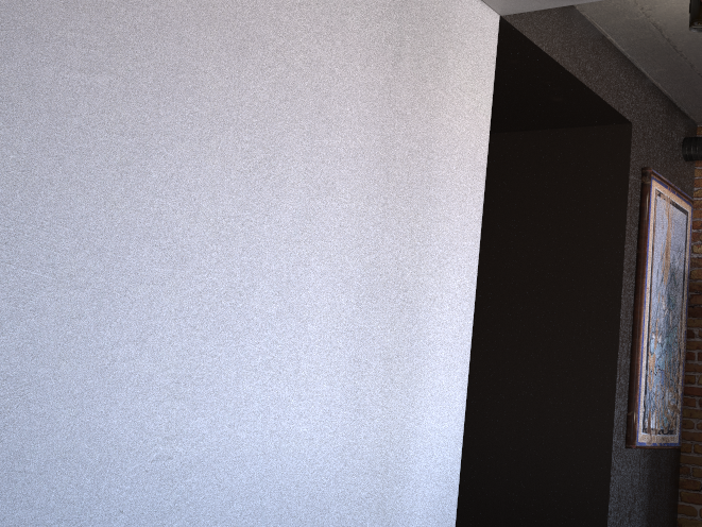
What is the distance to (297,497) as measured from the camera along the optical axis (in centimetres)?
269

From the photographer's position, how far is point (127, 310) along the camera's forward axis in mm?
2187

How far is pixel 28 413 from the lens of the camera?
6.50 feet

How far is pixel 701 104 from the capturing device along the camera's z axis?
5.36m

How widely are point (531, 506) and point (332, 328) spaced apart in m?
2.48

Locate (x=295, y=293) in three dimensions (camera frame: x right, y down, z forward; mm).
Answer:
(-155, 85, 2664)

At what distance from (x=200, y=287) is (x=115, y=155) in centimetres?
41

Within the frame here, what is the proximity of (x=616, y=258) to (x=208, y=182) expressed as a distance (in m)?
2.94

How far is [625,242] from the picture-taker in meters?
4.75

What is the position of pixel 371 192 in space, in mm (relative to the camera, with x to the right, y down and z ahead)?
(64, -222, 2952)

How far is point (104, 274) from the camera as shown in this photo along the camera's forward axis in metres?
2.13

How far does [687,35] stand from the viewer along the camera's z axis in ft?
14.4

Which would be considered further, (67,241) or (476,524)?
(476,524)

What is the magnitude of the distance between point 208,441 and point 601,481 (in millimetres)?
2812

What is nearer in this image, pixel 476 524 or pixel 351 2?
pixel 351 2

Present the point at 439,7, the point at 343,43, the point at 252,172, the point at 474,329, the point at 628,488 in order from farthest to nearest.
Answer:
the point at 474,329
the point at 628,488
the point at 439,7
the point at 343,43
the point at 252,172

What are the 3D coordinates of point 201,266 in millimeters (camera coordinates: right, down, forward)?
(-373, 6, 2369)

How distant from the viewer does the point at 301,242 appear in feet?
8.79

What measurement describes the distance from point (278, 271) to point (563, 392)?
264 centimetres

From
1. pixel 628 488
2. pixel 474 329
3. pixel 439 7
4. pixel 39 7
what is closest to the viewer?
pixel 39 7

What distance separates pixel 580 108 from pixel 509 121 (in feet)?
1.54

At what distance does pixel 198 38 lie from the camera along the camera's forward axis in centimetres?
235
